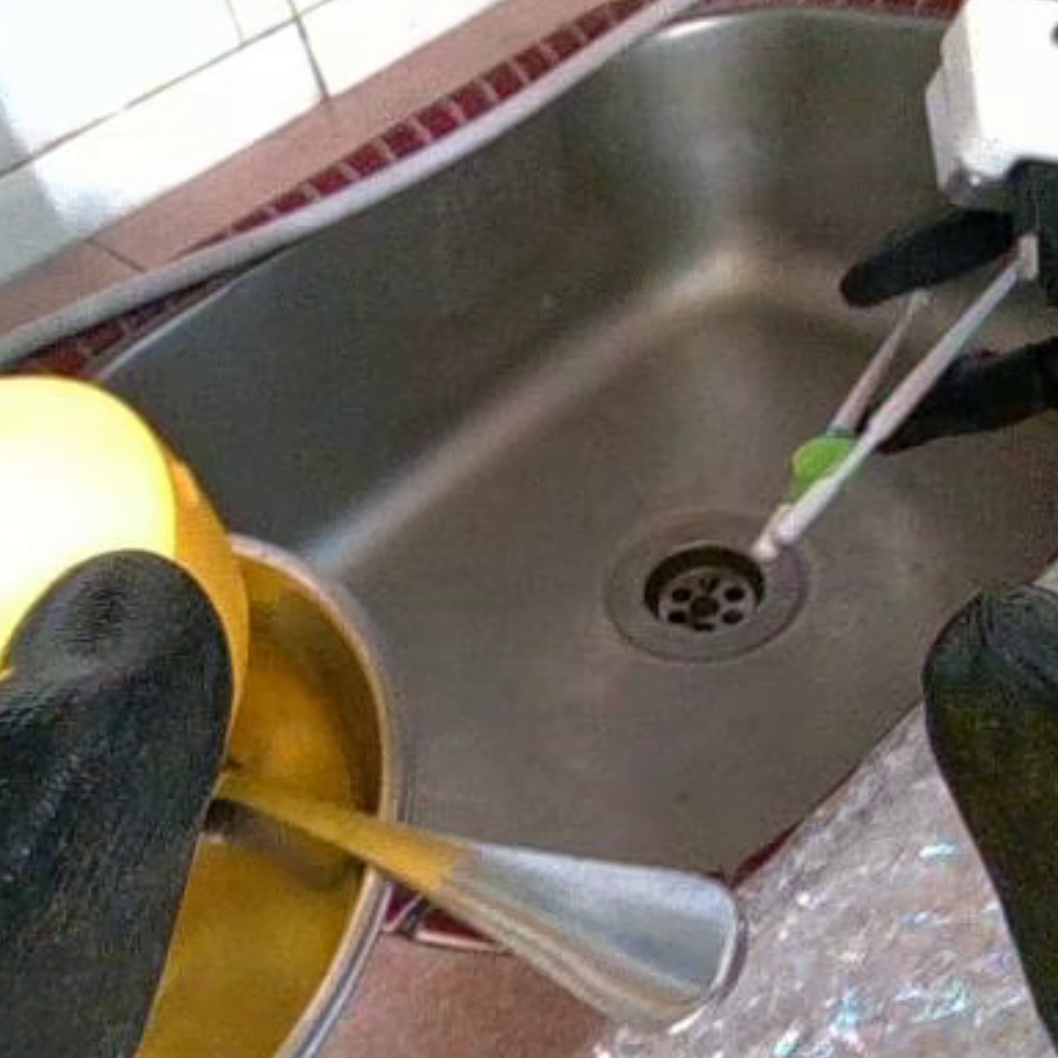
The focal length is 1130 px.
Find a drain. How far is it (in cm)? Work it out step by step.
Location: (690, 593)
Opposite edges: (607, 586), (803, 586)
Apparent size = 803 - 607 = 196 px
Actual size: about 8.3 cm
Depth = focal length * actual size / apparent size = 1130 * 8.3 / 196 = 47.9 cm
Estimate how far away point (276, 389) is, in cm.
47.0
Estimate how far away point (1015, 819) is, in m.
0.09
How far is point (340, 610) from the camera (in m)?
0.23
